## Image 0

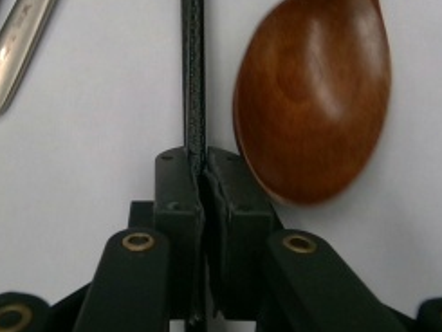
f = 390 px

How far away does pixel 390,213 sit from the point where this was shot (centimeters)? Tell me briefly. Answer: 11.4 cm or so.
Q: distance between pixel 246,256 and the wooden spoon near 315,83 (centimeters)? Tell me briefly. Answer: Roughly 5.1 cm.
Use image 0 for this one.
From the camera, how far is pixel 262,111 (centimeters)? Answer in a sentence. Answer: It's about 10.2 cm away.
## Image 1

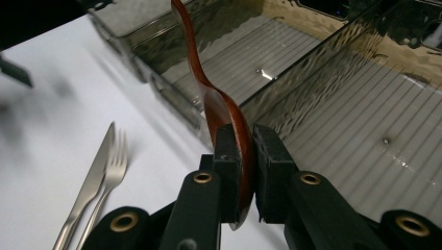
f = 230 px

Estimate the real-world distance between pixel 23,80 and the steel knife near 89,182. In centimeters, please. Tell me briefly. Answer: Best guess: 16.7 cm.
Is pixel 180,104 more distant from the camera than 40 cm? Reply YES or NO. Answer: NO
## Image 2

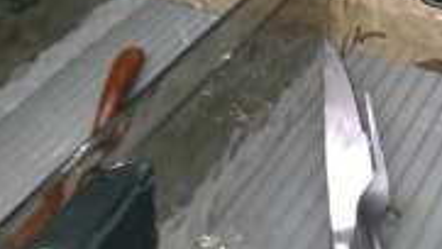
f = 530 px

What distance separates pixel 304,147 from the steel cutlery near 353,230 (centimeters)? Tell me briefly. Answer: About 7.0 cm apart.
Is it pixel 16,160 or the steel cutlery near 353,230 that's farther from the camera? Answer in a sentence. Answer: Pixel 16,160 is further away.
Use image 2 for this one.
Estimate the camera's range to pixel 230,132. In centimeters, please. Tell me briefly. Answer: Approximately 25.7 cm.
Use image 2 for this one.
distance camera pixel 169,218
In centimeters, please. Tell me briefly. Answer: Roughly 23.8 cm.
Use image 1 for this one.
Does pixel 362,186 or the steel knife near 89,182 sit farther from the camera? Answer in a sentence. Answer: The steel knife near 89,182 sits farther back.
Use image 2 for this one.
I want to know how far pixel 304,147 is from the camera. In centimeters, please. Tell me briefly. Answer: Somewhere near 28.4 cm.
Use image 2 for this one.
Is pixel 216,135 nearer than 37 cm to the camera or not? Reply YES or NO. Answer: YES
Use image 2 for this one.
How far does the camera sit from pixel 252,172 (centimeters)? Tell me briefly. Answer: About 27.9 cm.
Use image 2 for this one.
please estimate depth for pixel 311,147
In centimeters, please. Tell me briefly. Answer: Around 28.3 cm.
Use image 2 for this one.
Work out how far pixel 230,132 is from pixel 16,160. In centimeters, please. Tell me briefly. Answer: Roughly 14.2 cm in a straight line.
